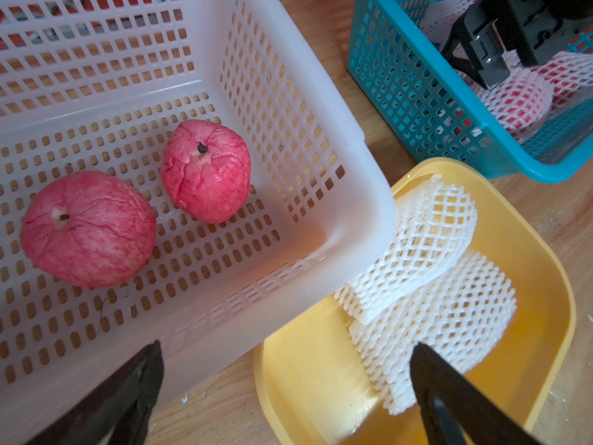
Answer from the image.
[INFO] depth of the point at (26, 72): 18 centimeters
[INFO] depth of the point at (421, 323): 19 centimeters
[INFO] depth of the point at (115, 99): 23 centimeters
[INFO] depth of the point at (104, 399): 7 centimeters
